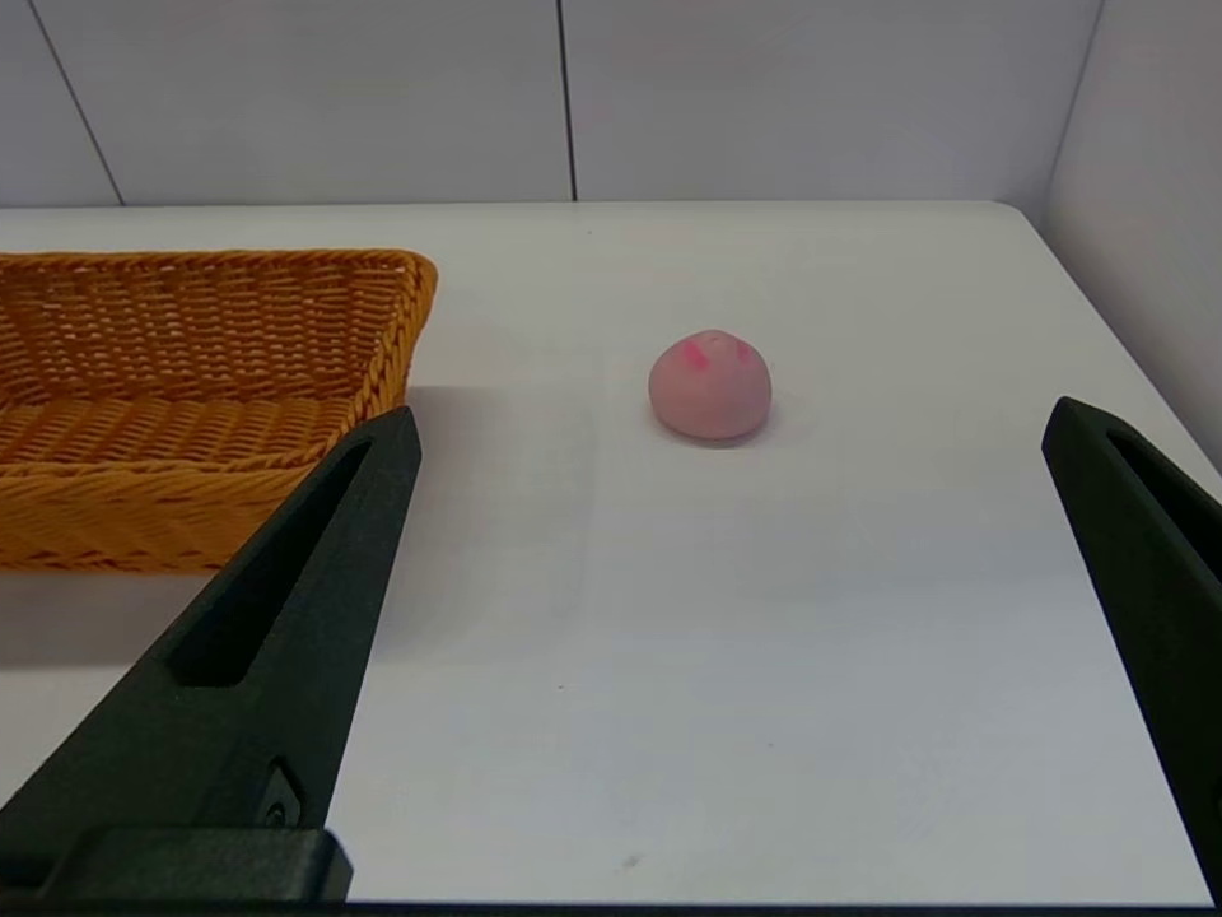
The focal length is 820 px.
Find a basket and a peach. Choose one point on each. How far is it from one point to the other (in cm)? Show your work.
Basket: at (94, 508), depth ≈ 30.4 cm
Peach: at (710, 385), depth ≈ 39.9 cm
Difference across the image ≈ 24.2 cm
Depth difference = 39.9 - 30.4 = 9.5 cm
Total distance = √(difference across the image² + depth difference²) = √(24.2² + 9.5²) = 26.0 cm
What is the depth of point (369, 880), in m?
0.25
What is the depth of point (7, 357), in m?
0.44
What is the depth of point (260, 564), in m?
0.09
